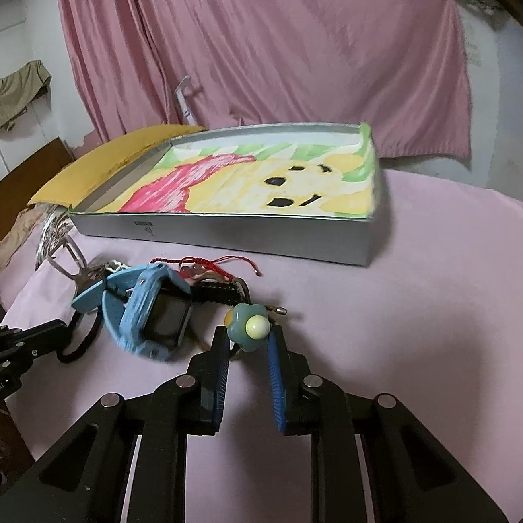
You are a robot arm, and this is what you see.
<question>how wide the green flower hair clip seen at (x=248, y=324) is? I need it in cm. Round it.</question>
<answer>Approx. 2cm.</answer>
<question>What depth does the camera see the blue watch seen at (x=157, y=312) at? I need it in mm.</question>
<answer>Approx. 121mm.</answer>
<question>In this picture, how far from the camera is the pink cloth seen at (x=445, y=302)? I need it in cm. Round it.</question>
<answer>Approx. 11cm.</answer>
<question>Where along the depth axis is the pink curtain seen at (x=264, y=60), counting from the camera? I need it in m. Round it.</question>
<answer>Approx. 0.90m.</answer>
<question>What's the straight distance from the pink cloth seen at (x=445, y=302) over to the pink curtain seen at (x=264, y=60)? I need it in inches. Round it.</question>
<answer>Approx. 52in.</answer>
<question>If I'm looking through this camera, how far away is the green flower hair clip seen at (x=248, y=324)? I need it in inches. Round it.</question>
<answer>Approx. 4in.</answer>
